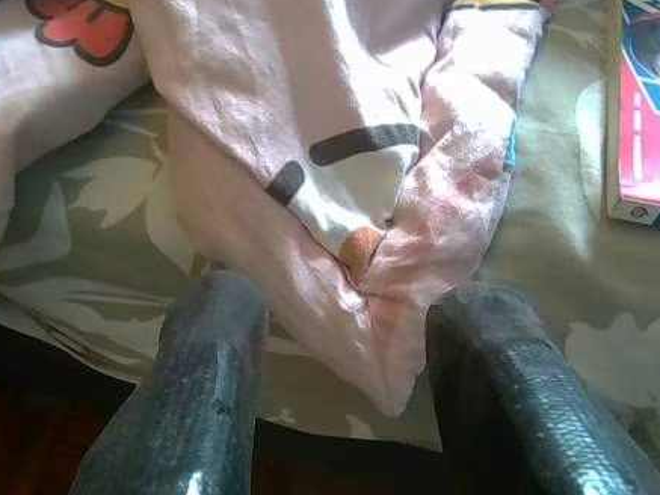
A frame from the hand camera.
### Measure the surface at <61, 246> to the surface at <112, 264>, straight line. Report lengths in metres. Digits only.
0.027

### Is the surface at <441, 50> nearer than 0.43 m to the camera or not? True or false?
True

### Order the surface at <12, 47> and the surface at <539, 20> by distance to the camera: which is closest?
surface at <12, 47>

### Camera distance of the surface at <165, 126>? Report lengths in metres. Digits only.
0.278

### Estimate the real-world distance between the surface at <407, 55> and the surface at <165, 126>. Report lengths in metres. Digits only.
0.112

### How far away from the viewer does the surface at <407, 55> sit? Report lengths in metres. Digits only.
0.276

